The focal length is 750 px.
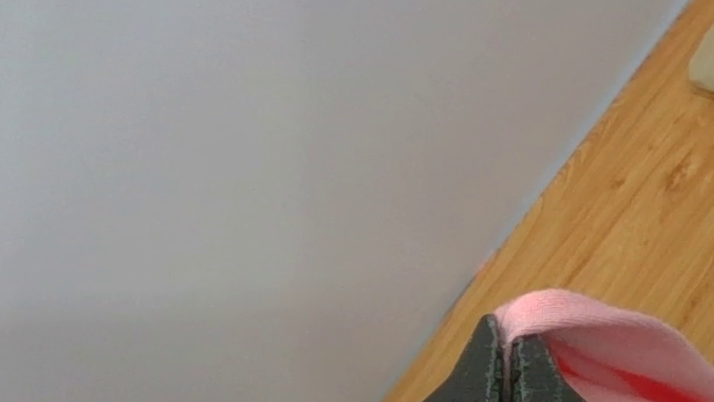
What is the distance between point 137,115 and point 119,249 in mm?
117

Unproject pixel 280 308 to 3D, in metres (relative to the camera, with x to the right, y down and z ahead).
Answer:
(-0.074, 0.110, 0.790)

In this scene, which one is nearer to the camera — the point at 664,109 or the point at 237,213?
the point at 237,213

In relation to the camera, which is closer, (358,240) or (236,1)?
(236,1)

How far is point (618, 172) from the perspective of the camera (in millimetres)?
845

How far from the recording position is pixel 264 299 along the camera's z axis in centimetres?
77.7

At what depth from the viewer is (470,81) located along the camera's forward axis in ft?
2.623

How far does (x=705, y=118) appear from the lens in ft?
2.637

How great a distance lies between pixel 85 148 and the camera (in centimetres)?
64.7

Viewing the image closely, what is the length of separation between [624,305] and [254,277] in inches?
14.80

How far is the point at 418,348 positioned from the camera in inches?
35.64

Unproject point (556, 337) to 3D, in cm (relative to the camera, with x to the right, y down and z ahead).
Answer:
(3.8, 2.6, 13.8)

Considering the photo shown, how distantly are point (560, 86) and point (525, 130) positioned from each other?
0.068 meters

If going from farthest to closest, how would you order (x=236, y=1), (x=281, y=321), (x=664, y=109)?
1. (x=664, y=109)
2. (x=281, y=321)
3. (x=236, y=1)

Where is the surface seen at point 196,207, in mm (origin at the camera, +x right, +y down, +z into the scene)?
(-137, 7, 708)

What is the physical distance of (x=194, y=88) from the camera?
670 millimetres

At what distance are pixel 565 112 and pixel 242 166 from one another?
39.6 cm

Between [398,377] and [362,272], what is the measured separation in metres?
0.161

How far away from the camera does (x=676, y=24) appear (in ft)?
2.979

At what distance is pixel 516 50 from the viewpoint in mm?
814

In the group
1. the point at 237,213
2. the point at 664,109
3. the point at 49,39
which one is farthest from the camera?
the point at 664,109

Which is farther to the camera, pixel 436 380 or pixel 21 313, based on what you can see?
pixel 436 380

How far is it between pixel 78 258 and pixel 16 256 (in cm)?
4.4
